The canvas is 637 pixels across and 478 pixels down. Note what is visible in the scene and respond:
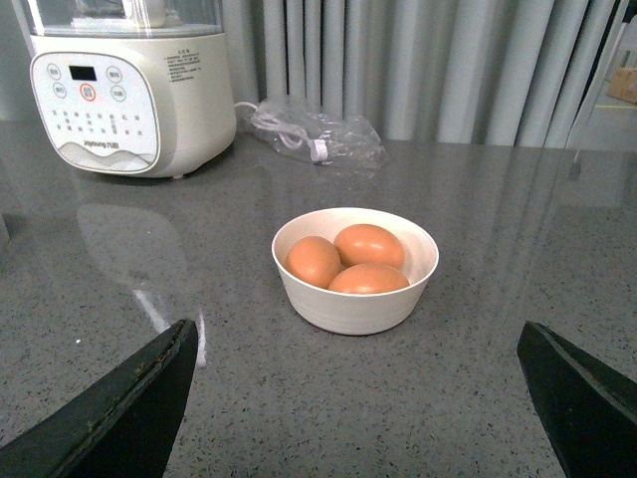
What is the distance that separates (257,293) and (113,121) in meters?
0.28

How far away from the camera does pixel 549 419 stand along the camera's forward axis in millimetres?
89

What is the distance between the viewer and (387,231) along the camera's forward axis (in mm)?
314

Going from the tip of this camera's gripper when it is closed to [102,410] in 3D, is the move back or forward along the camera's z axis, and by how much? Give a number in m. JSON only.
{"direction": "back", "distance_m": 0.034}

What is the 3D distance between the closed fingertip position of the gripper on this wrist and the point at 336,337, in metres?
0.18

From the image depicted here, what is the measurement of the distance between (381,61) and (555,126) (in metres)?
0.30

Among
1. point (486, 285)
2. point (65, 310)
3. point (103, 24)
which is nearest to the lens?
point (65, 310)

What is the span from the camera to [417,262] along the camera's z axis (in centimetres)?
30.1

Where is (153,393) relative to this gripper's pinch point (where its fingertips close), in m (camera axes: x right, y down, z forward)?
(-0.041, 0.007, -0.022)

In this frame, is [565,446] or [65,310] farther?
[65,310]

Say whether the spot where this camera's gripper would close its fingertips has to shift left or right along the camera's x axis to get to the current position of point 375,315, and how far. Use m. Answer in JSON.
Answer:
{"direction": "right", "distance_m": 0.028}

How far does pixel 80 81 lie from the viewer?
1.387 ft

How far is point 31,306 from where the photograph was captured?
0.978 feet

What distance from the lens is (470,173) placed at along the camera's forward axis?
549mm

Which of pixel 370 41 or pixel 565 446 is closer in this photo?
pixel 565 446

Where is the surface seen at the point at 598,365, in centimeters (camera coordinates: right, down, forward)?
(5.7, 2.5, 8.1)

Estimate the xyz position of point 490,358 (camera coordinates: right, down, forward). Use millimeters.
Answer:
(112, 75, 257)

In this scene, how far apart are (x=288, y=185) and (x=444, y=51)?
0.36 meters

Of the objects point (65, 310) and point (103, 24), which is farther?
point (103, 24)

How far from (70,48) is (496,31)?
0.57m

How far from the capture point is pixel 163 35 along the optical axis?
0.42 m

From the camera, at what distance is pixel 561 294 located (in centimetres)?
31.6

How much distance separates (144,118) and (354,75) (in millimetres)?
346

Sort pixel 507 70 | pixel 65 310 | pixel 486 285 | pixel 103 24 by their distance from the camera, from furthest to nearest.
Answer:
1. pixel 507 70
2. pixel 103 24
3. pixel 486 285
4. pixel 65 310

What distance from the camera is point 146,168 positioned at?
46.5 cm

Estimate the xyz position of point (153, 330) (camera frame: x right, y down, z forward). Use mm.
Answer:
(-116, 60, 277)

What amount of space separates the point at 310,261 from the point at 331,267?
1.6 cm
